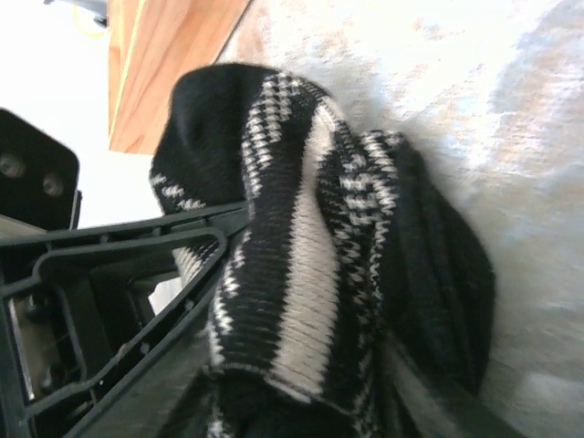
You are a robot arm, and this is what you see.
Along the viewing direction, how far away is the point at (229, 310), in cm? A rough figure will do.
about 6cm

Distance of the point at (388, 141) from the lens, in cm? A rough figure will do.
about 9cm

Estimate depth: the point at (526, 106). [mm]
about 73mm

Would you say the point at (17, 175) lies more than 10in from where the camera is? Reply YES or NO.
NO

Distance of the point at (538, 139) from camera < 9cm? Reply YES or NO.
YES

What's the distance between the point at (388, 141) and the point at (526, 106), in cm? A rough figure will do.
about 3cm

